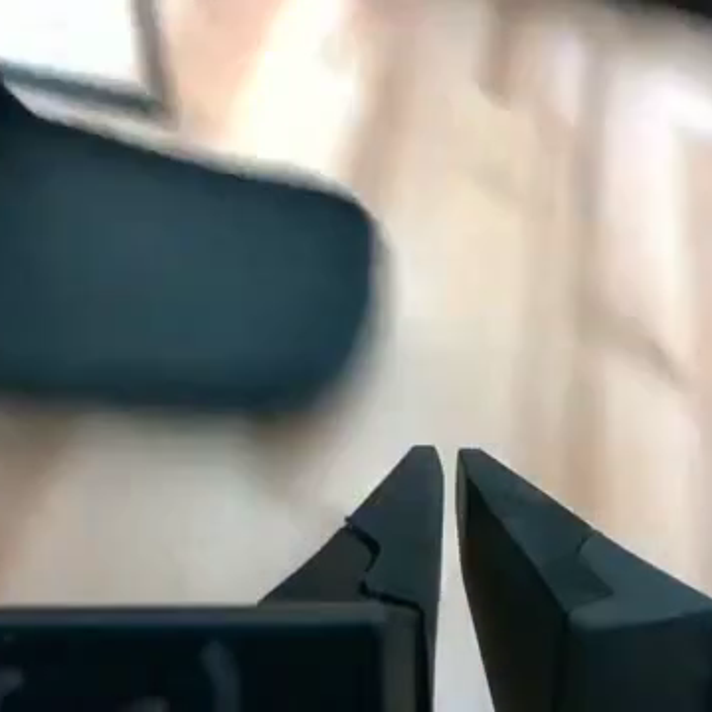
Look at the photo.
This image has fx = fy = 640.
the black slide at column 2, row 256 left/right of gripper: left
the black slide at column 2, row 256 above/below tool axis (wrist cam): 22 millimeters up
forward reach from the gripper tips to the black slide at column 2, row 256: 83 millimeters
